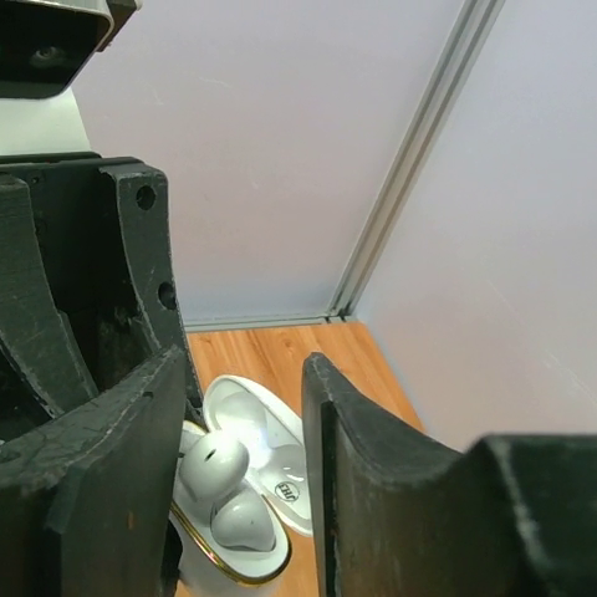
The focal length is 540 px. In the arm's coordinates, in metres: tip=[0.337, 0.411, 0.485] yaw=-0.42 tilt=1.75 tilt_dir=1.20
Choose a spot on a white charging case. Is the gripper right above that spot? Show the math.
White charging case: pixel (244, 411)
Going straight down, the gripper lands at: (236, 375)
Gap right in the image ≈ 0.003 m
Gap up in the image ≈ -0.010 m
Image right, in the arm's axes = (cos(yaw), sin(yaw)) = (cos(-0.42), sin(-0.42)) = (0.913, -0.408)
Image up, in the arm's axes = (-sin(yaw), cos(yaw)) = (0.408, 0.913)
Move = gap right × image right + gap up × image up = 0.003 × (0.913, -0.408) + (-0.010) × (0.408, 0.913) = (-0.001, -0.010) m
New position = tip + move = (0.337, 0.411) + (-0.001, -0.010) = (0.336, 0.401) m
Length of the move = √((-0.001)² + (-0.010)²) = 0.010 m
Lined up (within 0.02 m)? 0.010 < 0.02, so yes
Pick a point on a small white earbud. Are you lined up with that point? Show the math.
Small white earbud: pixel (240, 527)
Going straight down, the gripper lands at: (236, 375)
Gap right in the image ≈ 0.005 m
Gap up in the image ≈ -0.041 m
Image right, in the arm's axes = (cos(yaw), sin(yaw)) = (cos(-0.42), sin(-0.42)) = (0.913, -0.408)
Image up, in the arm's axes = (-sin(yaw), cos(yaw)) = (0.408, 0.913)
Move = gap right × image right + gap up × image up = 0.005 × (0.913, -0.408) + (-0.041) × (0.408, 0.913) = (-0.012, -0.039) m
New position = tip + move = (0.337, 0.411) + (-0.012, -0.039) = (0.325, 0.372) m
Length of the move = √((-0.012)² + (-0.039)²) = 0.041 m
Lined up (within 0.02 m)? 0.041 ≥ 0.02, so no
